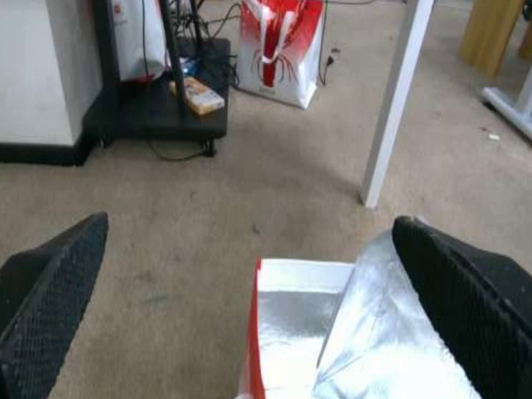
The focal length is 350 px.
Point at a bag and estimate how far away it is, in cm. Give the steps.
Pixel: (281, 31)
Edges: (240, 35), (320, 43)
Size in the image = sqrt((320 - 240)^2 + (43 - 35)^2) = 80 px
Actual size ≈ 28.2 cm
Distance = focal length * actual size / size in the image = 350 * 28.2 / 80 = 123.4 cm
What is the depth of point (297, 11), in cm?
113.9
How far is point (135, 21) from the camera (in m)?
1.010
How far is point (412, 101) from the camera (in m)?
1.345
